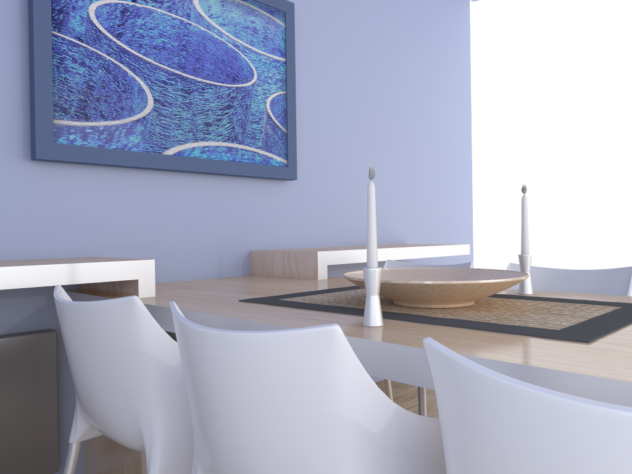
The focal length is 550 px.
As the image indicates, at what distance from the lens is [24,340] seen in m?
1.87

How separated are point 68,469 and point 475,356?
1.17 m

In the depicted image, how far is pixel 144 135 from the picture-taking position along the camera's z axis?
7.23ft

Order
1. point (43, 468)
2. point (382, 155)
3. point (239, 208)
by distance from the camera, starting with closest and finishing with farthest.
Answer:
point (43, 468)
point (239, 208)
point (382, 155)

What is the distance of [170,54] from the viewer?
2.29 meters

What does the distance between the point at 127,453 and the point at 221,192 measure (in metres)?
1.19

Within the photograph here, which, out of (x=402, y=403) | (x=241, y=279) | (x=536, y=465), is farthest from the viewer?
(x=402, y=403)

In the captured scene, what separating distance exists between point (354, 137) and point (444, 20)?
55.1 inches

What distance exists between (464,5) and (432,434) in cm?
397

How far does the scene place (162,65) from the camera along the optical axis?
226 centimetres

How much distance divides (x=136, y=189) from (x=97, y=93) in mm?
400

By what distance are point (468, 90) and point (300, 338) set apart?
3.83m

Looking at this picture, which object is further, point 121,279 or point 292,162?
point 292,162

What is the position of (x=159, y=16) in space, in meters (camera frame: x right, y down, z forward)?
(-0.64, -0.91, 2.25)

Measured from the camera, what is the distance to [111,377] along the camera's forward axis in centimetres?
121

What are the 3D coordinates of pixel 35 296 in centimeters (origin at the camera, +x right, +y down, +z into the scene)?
(-101, 21, 197)

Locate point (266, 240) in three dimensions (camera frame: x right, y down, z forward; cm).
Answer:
(-25, 2, 274)

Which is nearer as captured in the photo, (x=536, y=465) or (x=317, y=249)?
(x=536, y=465)

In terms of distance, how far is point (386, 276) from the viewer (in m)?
1.68

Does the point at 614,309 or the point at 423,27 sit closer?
the point at 614,309

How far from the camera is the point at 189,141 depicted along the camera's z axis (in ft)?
7.70

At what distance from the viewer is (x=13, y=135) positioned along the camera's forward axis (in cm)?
192

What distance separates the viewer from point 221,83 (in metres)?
2.47
